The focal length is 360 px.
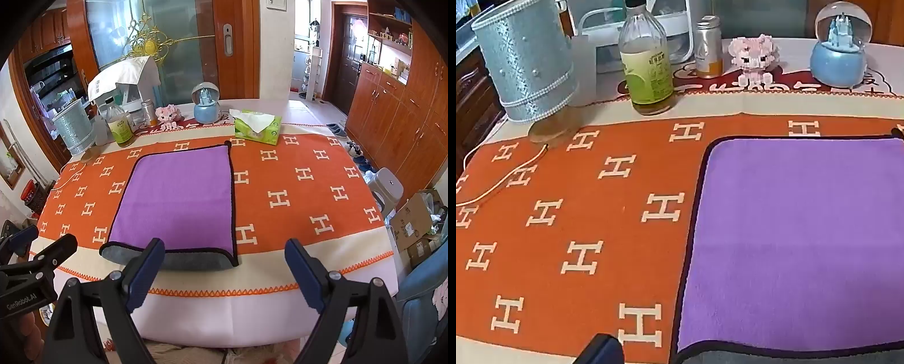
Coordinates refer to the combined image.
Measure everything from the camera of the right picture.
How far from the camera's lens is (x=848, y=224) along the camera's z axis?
0.36 metres

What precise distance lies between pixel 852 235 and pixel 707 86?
0.39 m

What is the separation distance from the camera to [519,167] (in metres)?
0.54

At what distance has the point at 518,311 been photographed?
0.37m

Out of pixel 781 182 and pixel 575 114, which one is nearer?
pixel 781 182

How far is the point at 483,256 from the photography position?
1.447 feet

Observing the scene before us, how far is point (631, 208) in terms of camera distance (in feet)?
1.46

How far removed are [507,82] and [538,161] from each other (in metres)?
0.14

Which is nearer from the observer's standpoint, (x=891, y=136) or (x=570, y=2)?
(x=891, y=136)

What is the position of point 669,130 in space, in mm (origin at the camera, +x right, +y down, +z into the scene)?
(-17, -80, 548)

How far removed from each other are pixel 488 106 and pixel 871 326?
1849 millimetres

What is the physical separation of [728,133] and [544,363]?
0.39m

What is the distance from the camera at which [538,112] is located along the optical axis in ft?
1.69

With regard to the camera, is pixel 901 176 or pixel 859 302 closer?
pixel 859 302

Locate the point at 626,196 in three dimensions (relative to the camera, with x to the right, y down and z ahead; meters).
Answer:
(-0.070, 0.017, 0.461)

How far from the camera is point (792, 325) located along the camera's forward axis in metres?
0.30

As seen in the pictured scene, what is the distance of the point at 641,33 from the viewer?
0.50 m
